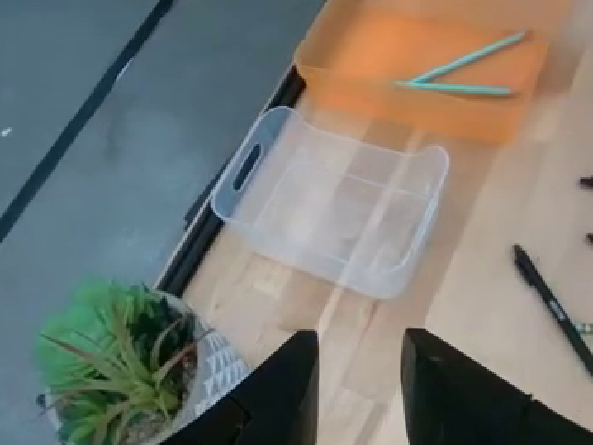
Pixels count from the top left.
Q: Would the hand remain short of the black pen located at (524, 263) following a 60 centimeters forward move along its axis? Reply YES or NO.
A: NO.
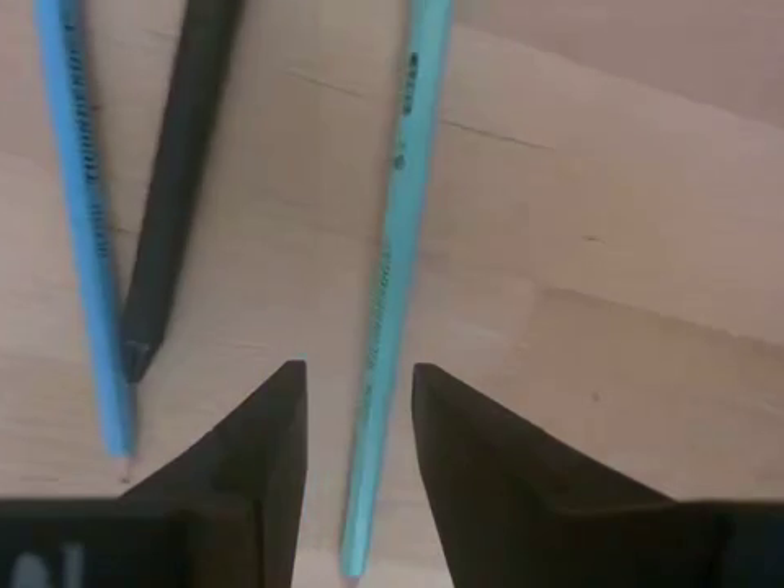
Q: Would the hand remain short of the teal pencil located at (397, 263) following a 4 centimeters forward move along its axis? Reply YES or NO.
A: NO.
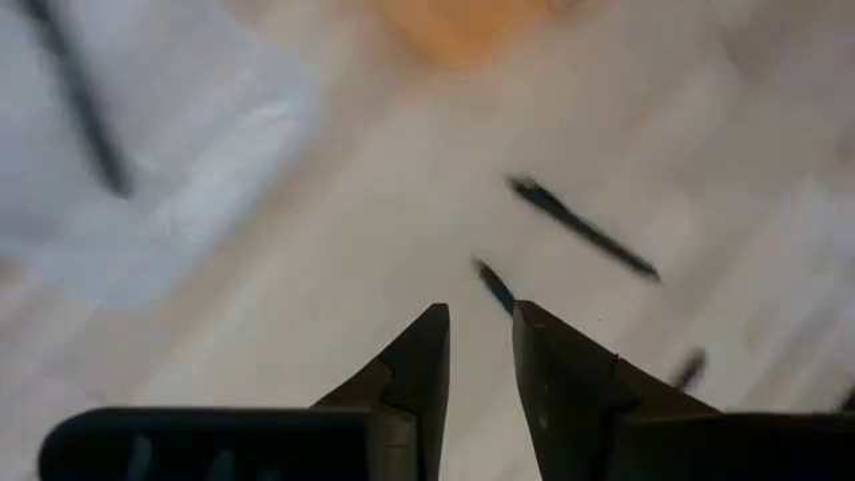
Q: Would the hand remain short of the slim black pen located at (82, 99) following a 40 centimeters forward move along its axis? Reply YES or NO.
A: NO.
